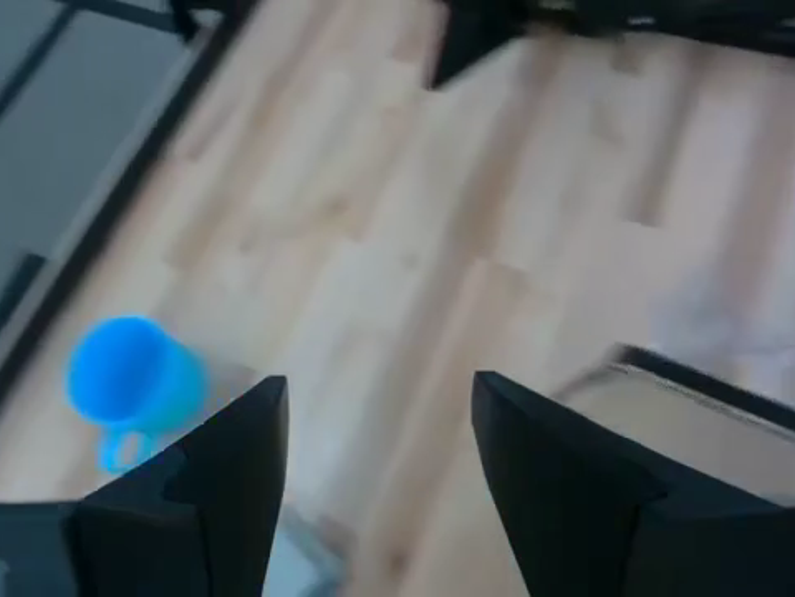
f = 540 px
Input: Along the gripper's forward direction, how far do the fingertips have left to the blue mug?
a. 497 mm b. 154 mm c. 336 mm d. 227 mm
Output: c. 336 mm
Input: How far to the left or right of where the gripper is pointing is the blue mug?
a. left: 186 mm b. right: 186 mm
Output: a. left: 186 mm
